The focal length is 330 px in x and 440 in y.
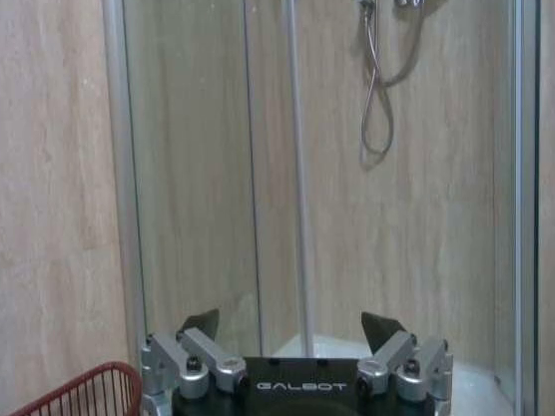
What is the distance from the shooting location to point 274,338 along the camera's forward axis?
4.287ft

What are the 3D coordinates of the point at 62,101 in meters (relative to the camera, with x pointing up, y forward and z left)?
(0.171, 0.688, 0.460)

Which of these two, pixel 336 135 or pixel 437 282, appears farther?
pixel 336 135

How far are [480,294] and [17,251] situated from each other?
131.0 centimetres

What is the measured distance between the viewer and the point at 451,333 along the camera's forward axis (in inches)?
44.45

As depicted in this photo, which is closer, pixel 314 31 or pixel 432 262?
pixel 432 262

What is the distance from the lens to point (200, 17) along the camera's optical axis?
0.773m

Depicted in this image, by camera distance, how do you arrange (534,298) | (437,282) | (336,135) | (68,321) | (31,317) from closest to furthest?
(31,317) → (68,321) → (534,298) → (437,282) → (336,135)

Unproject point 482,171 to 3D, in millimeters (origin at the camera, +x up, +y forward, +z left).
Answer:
(95, 1115, -700)

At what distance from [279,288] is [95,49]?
92.2 centimetres

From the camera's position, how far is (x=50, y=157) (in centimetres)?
66.5

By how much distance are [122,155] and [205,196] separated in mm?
220

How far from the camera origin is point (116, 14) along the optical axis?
773 millimetres

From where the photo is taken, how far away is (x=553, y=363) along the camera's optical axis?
1.037m

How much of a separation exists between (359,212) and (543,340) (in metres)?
0.665

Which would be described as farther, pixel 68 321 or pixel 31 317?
pixel 68 321

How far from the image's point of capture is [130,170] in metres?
0.775

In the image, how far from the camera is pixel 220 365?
0.141 meters

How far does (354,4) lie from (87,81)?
40.36 inches

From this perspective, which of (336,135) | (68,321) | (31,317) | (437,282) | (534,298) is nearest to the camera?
(31,317)

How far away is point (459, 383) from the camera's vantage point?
1.068 metres

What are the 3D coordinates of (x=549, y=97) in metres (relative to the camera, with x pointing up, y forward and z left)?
(0.261, 1.032, -0.855)

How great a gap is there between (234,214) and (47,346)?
1.397 feet
